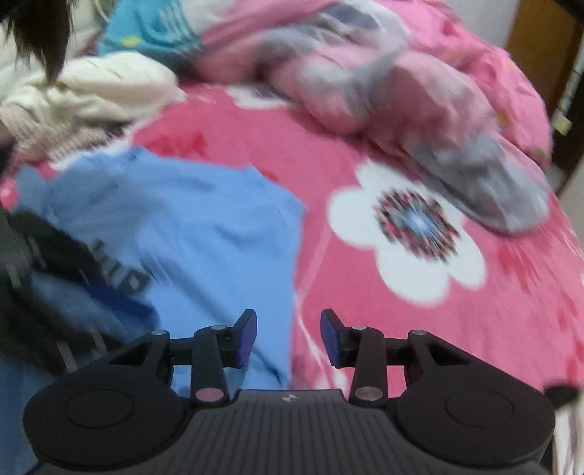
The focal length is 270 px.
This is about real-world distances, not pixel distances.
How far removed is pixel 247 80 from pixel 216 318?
630mm

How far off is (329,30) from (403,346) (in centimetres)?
68.9

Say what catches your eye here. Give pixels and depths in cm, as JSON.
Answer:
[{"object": "shirt", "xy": [182, 227], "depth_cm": 29.1}]

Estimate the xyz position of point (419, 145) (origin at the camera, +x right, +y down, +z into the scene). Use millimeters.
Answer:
(211, -173, 387)

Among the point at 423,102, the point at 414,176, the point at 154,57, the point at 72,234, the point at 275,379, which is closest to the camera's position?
the point at 275,379

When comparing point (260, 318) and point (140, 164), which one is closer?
point (260, 318)

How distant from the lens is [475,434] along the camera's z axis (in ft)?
0.134

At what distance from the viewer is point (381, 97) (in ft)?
1.168

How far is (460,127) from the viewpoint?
311mm

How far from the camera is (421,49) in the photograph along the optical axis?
512 mm

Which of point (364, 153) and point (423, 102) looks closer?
point (423, 102)

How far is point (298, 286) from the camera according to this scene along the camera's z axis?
271mm

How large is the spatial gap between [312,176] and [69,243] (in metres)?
0.316

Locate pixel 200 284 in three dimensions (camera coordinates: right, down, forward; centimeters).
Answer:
(-8.3, 3.0, 25.1)

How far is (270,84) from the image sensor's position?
1.967 feet

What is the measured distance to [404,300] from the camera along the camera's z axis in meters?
0.274

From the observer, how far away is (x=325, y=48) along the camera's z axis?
0.439 meters

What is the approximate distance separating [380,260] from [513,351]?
0.717 feet
